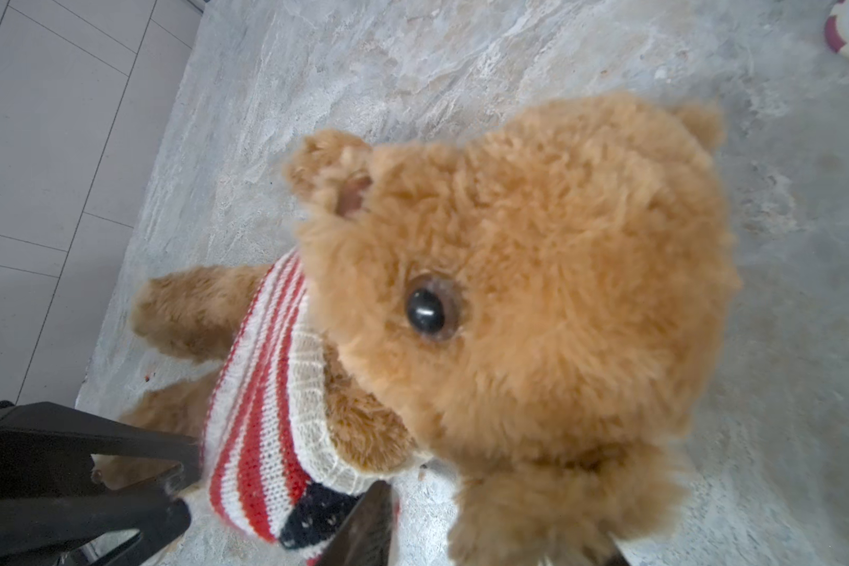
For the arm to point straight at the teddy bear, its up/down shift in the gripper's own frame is 4.8 cm up.
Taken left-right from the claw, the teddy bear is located 0.6 cm right.
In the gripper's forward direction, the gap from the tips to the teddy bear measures 0.8 cm.
